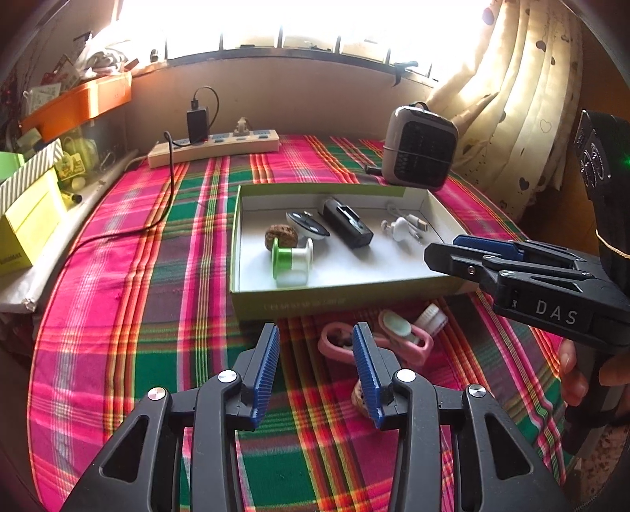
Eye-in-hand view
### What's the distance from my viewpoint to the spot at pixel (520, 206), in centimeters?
Looks like 67.5 cm.

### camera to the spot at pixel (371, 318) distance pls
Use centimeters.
Looks like 18.8 cm.

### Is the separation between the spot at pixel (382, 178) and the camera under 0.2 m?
no

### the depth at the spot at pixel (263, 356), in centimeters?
9.0 cm, roughly.

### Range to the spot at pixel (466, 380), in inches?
Close to 6.0 in.

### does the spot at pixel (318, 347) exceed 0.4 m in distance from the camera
no

